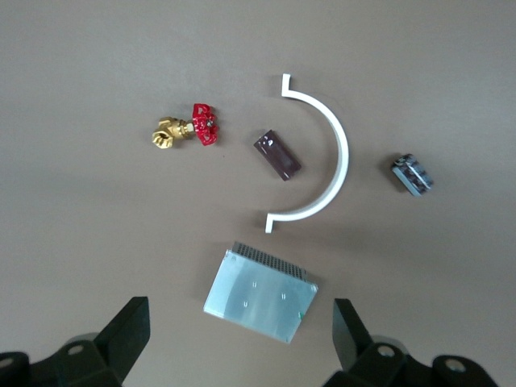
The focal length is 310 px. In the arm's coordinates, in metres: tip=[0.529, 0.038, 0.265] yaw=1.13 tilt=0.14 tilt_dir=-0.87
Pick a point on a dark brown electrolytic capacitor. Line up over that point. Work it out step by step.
Dark brown electrolytic capacitor: pixel (269, 145)
Spot straight below the gripper: (264, 200)
Offset right in the picture ~ 0.008 m
Offset up in the picture ~ 0.075 m
Picture right, in the arm's axes = (cos(yaw), sin(yaw)) = (cos(1.13), sin(1.13)) = (0.427, 0.904)
Picture up, in the arm's axes = (-sin(yaw), cos(yaw)) = (-0.904, 0.427)
Move = offset right * picture right + offset up * picture up = 0.008 * (0.427, 0.904) + 0.075 * (-0.904, 0.427) = (-0.064, 0.039) m
New position = tip + move = (0.529, 0.038) + (-0.064, 0.039) = (0.465, 0.077) m
Length of the move = sqrt((-0.064)**2 + 0.039**2) = 0.075 m
Already lined up (within 0.02 m)? 0.075 >= 0.02, so no
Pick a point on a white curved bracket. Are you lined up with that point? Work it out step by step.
White curved bracket: pixel (332, 189)
Spot straight below the gripper: (264, 200)
Offset right in the picture ~ 0.087 m
Offset up in the picture ~ 0.018 m
Picture right, in the arm's axes = (cos(yaw), sin(yaw)) = (cos(1.13), sin(1.13)) = (0.427, 0.904)
Picture up, in the arm's axes = (-sin(yaw), cos(yaw)) = (-0.904, 0.427)
Move = offset right * picture right + offset up * picture up = 0.087 * (0.427, 0.904) + 0.018 * (-0.904, 0.427) = (0.021, 0.086) m
New position = tip + move = (0.529, 0.038) + (0.021, 0.086) = (0.550, 0.124) m
Length of the move = sqrt(0.021**2 + 0.086**2) = 0.089 m
Lined up (within 0.02 m)? 0.089 >= 0.02, so no
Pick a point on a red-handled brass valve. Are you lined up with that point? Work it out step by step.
Red-handled brass valve: pixel (171, 129)
Spot straight below the gripper: (264, 200)
Offset right in the picture ~ -0.111 m
Offset up in the picture ~ 0.096 m
Picture right, in the arm's axes = (cos(yaw), sin(yaw)) = (cos(1.13), sin(1.13)) = (0.427, 0.904)
Picture up, in the arm's axes = (-sin(yaw), cos(yaw)) = (-0.904, 0.427)
Move = offset right * picture right + offset up * picture up = -0.111 * (0.427, 0.904) + 0.096 * (-0.904, 0.427) = (-0.134, -0.059) m
New position = tip + move = (0.529, 0.038) + (-0.134, -0.059) = (0.395, -0.021) m
Length of the move = sqrt((-0.134)**2 + (-0.059)**2) = 0.146 m
Lined up (within 0.02 m)? 0.146 >= 0.02, so no
